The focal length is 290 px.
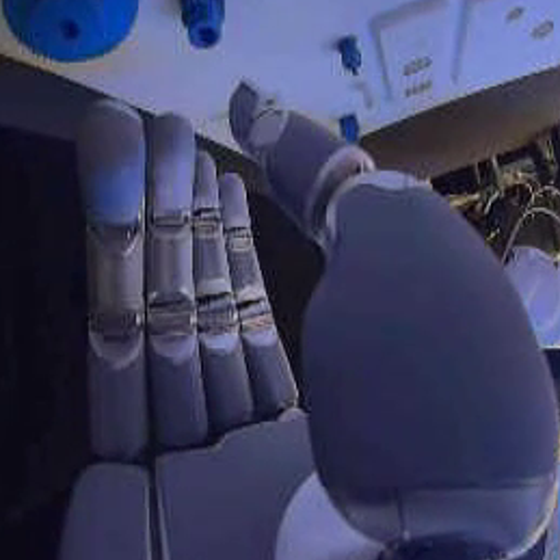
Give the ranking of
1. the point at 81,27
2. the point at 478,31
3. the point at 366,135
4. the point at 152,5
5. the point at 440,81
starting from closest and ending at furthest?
the point at 81,27 → the point at 152,5 → the point at 478,31 → the point at 440,81 → the point at 366,135

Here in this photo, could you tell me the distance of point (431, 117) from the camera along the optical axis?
303mm

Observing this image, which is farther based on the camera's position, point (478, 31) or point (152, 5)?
point (478, 31)

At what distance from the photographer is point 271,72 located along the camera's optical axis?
0.603ft

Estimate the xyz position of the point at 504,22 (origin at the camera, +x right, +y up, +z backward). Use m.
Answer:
(0.164, 0.150, -0.138)

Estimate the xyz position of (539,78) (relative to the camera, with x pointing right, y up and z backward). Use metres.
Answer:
(0.305, 0.186, -0.222)

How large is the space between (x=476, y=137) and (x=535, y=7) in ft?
1.038

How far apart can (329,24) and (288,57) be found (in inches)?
1.35

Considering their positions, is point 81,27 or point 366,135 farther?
point 366,135

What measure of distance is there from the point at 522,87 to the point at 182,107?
0.378 metres

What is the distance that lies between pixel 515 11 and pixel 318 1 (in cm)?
14.9

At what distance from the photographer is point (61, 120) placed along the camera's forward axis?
16.1 centimetres

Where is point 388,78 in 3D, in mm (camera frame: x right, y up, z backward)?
(88, 132, -206)

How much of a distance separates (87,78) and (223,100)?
99mm

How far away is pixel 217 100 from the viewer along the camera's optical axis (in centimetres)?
19.9

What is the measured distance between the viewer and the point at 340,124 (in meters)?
0.273

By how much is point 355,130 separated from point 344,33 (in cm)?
11.5

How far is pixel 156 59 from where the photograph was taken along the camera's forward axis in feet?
0.473

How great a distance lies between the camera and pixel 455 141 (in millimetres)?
397

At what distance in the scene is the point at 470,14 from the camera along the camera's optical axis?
5.25 inches

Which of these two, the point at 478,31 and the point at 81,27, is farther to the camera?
the point at 478,31

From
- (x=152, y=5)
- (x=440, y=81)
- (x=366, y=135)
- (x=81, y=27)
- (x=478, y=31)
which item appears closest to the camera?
(x=81, y=27)

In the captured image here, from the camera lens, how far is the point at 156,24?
121 mm
